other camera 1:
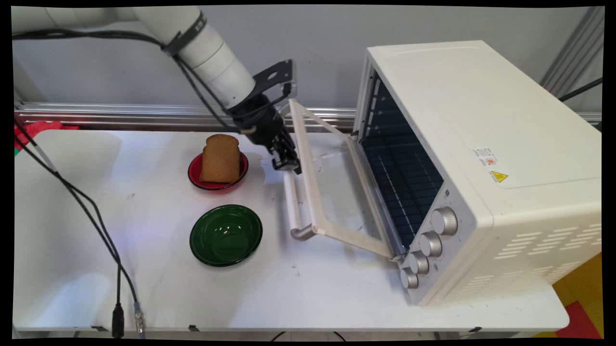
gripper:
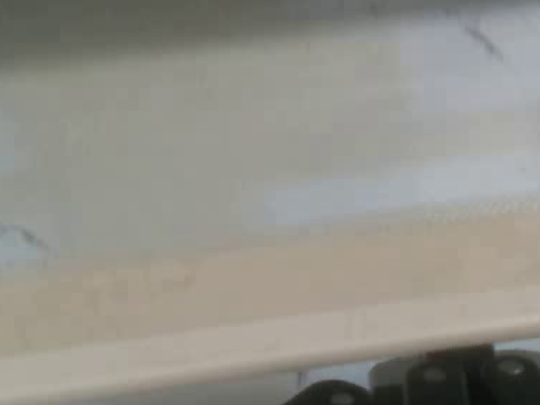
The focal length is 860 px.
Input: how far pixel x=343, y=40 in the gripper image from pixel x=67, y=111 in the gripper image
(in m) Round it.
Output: 0.12 m.
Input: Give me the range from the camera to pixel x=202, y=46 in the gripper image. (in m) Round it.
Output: 0.37 m.
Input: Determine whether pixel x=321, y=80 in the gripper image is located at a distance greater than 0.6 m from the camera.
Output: No.
